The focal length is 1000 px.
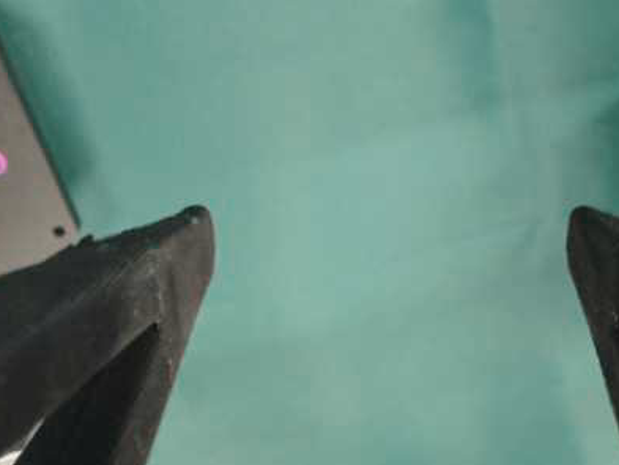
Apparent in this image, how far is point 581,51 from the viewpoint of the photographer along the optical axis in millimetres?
389

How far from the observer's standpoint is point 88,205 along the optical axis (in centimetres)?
42.1

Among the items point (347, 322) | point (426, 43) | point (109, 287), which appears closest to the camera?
point (109, 287)

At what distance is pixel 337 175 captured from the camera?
1.363 feet

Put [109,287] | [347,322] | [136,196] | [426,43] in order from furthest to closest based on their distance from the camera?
[347,322] > [136,196] > [426,43] > [109,287]

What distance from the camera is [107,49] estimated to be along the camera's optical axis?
386 mm

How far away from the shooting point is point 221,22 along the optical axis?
1.250 feet

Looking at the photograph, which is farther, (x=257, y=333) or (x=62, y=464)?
(x=257, y=333)

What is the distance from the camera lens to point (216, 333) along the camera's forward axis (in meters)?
0.457

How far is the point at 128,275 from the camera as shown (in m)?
0.129

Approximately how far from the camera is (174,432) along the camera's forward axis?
487 millimetres

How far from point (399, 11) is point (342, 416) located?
0.662 feet

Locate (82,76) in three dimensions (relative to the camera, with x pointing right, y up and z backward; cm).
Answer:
(-8.8, 6.0, -39.2)

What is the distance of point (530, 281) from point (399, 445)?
0.359ft

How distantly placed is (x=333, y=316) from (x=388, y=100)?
10.7 cm

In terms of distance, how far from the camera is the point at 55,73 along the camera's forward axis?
391 millimetres

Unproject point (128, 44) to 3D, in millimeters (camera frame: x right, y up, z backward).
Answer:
(-69, 72, -385)

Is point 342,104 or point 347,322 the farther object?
point 347,322

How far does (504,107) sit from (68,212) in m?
0.178

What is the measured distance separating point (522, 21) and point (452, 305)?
13.4 centimetres

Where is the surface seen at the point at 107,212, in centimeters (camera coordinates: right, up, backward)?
(-8.4, 0.9, -42.3)

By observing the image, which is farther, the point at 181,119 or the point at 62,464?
the point at 181,119

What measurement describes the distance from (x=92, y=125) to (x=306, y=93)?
86mm
